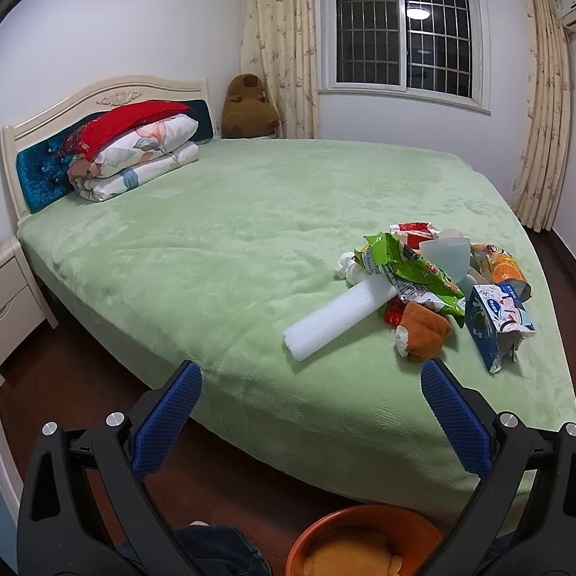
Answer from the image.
<question>Looking at the gripper camera image, is the white foam roll wider than 0.02 m? True or false?</question>
<answer>True</answer>
<question>The white foam roll stays where it is. Does the brown plush toy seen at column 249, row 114 need to move up or down in the image to get there?</question>
<answer>Down</answer>
<question>depth check: moving the brown plush toy to the white foam roll, does it go closer to the camera or farther from it?</question>
<answer>Closer</answer>
